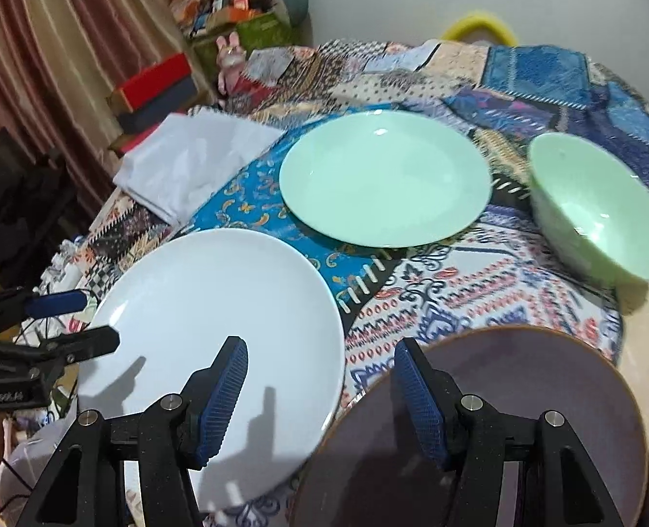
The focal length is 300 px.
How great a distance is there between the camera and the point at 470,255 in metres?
0.18

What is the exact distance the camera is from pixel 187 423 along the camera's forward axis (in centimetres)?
6.6

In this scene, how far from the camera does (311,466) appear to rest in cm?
10.9

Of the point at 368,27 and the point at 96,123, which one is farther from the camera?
the point at 368,27

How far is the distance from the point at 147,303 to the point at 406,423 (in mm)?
196

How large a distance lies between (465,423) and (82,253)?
2.469 ft

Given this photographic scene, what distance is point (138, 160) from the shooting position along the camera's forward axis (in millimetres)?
594

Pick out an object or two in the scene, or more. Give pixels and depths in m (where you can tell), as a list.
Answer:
- green plate (385, 177): 0.251 m
- brown plate (570, 378)
- green bowl (603, 216)

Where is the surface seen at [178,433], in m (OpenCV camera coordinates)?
(-0.038, 0.044, 0.063)

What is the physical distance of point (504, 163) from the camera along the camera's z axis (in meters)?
0.23

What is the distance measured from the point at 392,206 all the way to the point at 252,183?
0.13 metres

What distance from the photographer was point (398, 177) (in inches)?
9.80

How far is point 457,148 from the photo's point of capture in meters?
0.25

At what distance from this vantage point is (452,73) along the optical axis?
0.51 m

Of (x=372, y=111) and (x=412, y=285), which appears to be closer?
(x=412, y=285)

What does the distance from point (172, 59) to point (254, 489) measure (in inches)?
42.93

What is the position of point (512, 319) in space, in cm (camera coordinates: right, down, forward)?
(10.6, 3.1, 14.3)

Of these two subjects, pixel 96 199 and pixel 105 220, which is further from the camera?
pixel 96 199
